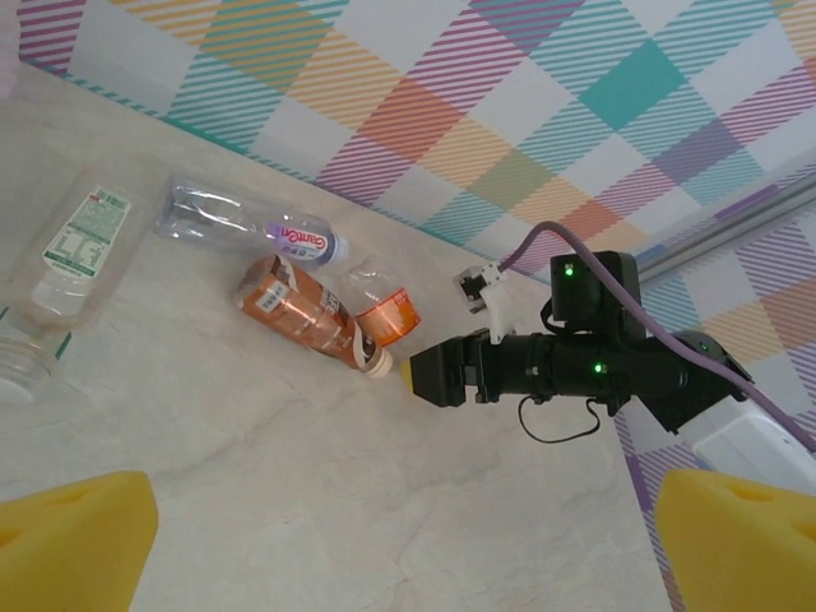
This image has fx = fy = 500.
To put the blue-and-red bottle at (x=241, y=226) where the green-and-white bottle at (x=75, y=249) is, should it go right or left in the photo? Left
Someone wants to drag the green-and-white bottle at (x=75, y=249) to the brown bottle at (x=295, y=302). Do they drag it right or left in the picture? Right
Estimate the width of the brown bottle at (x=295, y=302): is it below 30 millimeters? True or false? False
